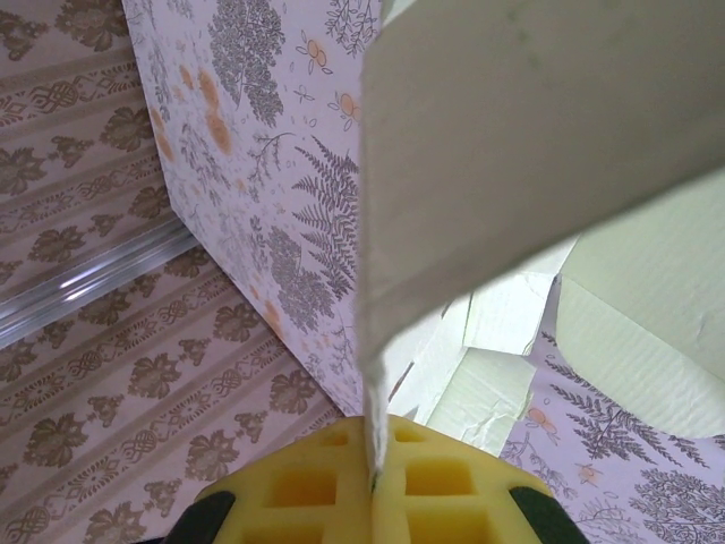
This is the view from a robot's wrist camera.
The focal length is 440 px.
In camera coordinates, the box panel at (x=532, y=147) has a depth of 70 mm.
The distance between the lens and the surface at (x=451, y=289) is 63 mm.
The segment joining the surface at (x=697, y=500) and the box panel at (x=532, y=147) has a length of 245 mm.
The photo places the surface at (x=194, y=325) at a depth of 676 mm.
The estimated depth of the surface at (x=697, y=500) from the camera is 220 mm.
